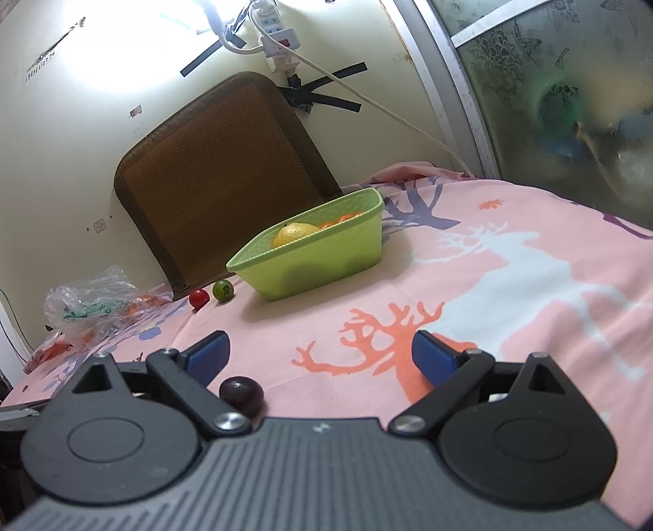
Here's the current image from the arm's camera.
Of the spot at pixel (x=451, y=247) and the spot at pixel (x=376, y=44), the more remote from the camera is the spot at pixel (x=376, y=44).
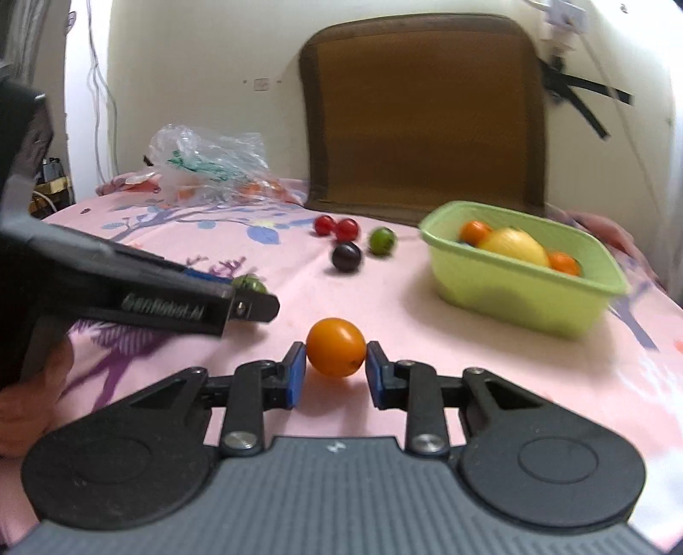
Of the spot at pixel (x=521, y=301) and the spot at pixel (x=197, y=68), the more remote from the camera is the spot at pixel (x=197, y=68).
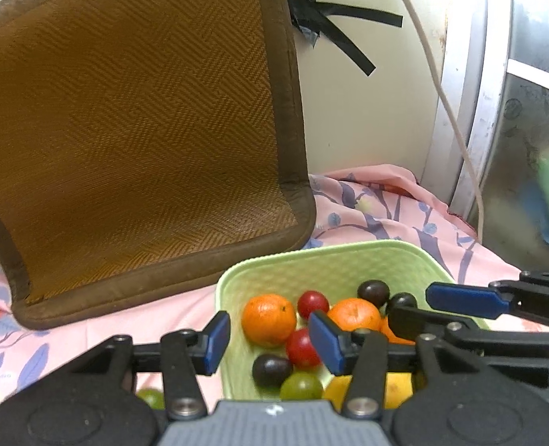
Of the spot at pixel (x=125, y=39) and the spot at pixel (x=95, y=215), the more remote from the camera is the spot at pixel (x=95, y=215).
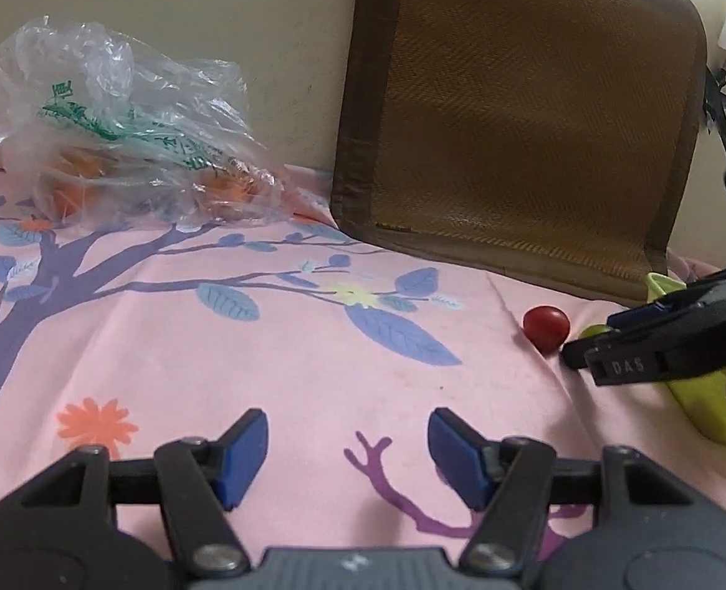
Of the spot at pixel (x=95, y=207) and the spot at pixel (x=351, y=228), the more remote from the camera is the spot at pixel (x=351, y=228).
